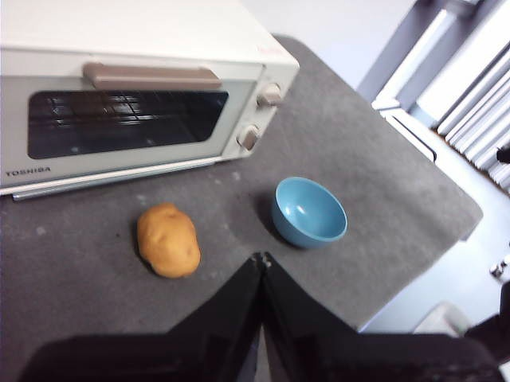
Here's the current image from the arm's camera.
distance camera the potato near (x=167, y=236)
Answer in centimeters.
40.1 cm
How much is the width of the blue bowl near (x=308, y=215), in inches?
4.4 in
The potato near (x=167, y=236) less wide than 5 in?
yes
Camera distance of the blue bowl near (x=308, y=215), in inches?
23.2 in
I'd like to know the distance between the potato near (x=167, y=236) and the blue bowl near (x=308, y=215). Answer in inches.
10.3 in
